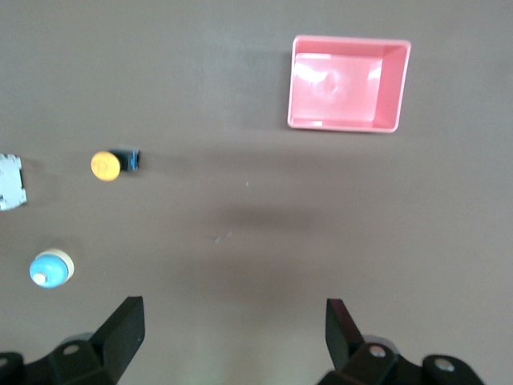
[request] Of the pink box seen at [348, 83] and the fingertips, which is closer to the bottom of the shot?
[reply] the fingertips
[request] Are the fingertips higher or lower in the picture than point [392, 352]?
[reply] higher
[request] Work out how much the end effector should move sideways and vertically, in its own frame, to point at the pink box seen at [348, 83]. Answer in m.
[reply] right: 0.146 metres and up: 0.186 metres
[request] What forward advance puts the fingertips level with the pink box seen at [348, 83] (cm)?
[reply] 31.3 centimetres
